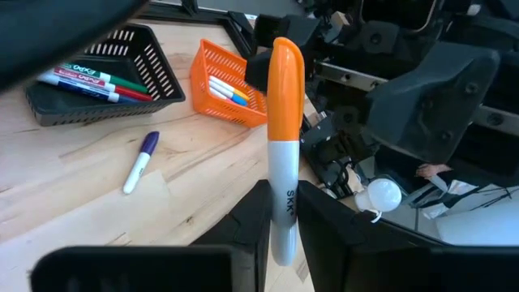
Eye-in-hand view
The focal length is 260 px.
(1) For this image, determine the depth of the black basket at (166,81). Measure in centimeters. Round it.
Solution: That's 34 centimeters.
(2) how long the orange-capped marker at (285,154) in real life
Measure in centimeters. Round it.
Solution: Approximately 9 centimeters.
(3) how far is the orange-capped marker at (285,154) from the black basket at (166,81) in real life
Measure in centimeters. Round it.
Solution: Close to 29 centimeters.
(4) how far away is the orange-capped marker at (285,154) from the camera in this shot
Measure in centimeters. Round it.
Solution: About 10 centimeters.
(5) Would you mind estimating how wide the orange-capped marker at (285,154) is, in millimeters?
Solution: The orange-capped marker at (285,154): about 12 millimeters.
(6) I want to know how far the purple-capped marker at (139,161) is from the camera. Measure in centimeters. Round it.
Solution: It's about 30 centimeters away.
